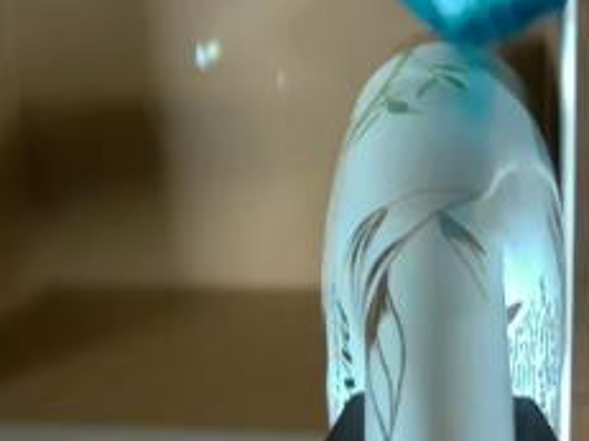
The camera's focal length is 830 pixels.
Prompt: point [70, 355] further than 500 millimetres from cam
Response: no

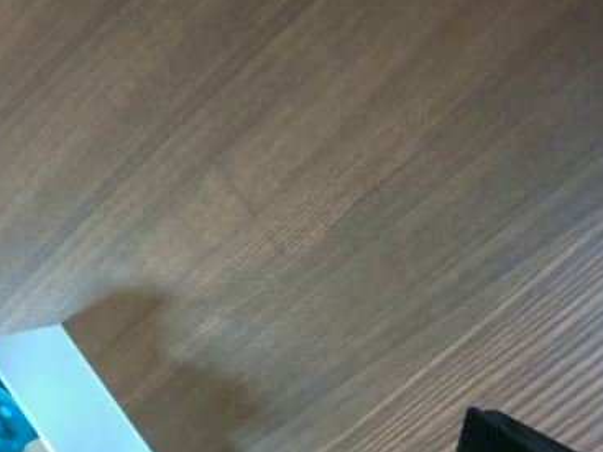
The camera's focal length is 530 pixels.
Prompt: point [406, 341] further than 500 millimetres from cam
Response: no

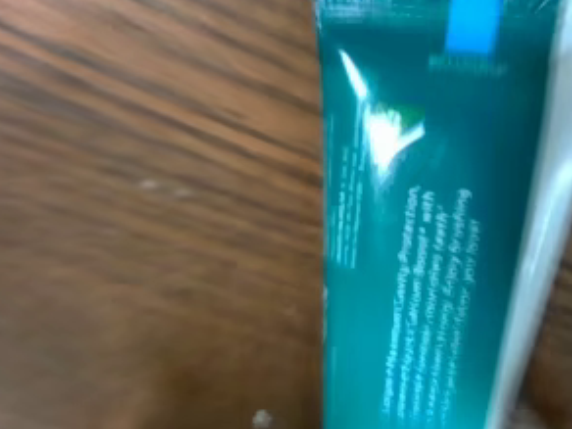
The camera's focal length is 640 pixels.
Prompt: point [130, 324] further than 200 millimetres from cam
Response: no

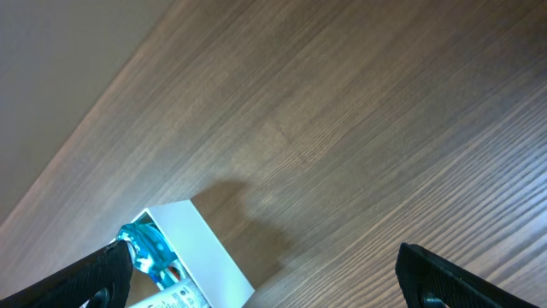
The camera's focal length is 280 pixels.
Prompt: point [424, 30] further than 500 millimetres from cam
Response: no

